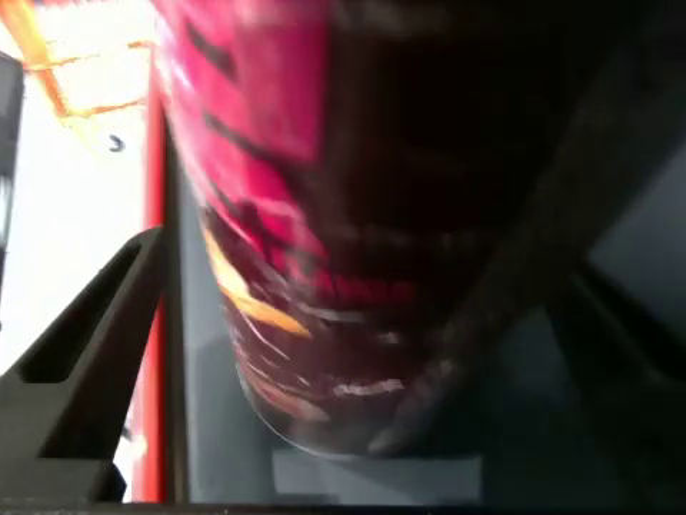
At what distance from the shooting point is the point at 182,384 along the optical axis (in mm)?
157

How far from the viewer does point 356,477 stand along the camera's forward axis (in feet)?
0.468

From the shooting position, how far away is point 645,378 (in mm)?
82

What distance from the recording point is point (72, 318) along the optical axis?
0.282ft

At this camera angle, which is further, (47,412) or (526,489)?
(526,489)

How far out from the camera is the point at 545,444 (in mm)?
149

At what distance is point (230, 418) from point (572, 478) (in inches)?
4.23

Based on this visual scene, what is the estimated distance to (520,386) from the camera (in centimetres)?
15.8

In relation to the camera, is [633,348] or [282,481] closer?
[633,348]

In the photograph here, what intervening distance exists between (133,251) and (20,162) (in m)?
0.382

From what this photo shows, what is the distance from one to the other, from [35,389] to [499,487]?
0.129 metres

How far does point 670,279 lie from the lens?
179 millimetres

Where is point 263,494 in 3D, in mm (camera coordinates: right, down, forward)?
(-24, 72, 141)

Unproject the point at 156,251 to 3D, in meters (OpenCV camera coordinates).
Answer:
(-0.045, -0.002, 0.110)

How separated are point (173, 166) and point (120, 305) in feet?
0.402

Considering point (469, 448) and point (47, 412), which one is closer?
point (47, 412)

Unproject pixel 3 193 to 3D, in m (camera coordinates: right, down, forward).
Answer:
(-0.273, -0.051, 0.359)

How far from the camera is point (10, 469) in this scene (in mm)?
59

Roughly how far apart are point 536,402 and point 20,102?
477mm

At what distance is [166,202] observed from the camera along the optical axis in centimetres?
18.9
